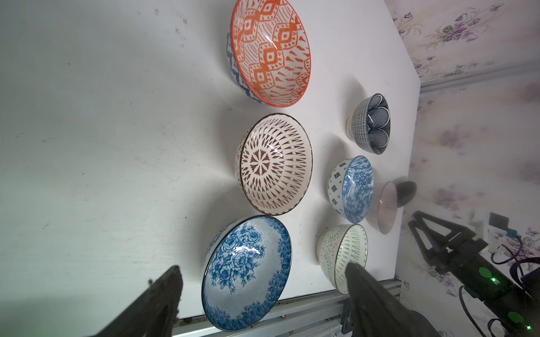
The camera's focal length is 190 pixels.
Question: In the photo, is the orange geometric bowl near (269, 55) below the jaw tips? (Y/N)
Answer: N

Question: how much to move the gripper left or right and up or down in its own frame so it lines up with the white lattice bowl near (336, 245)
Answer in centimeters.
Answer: 11.7 cm to the right / 16.6 cm down

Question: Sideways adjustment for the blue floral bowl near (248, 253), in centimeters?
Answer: 2.5 cm to the left

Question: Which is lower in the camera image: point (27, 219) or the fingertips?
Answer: the fingertips

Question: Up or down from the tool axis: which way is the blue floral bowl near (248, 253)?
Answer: down

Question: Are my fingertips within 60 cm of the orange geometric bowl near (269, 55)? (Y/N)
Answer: Y

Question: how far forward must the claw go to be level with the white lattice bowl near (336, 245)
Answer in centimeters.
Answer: 16.6 cm

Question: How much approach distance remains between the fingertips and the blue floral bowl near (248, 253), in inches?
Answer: 4.7 in

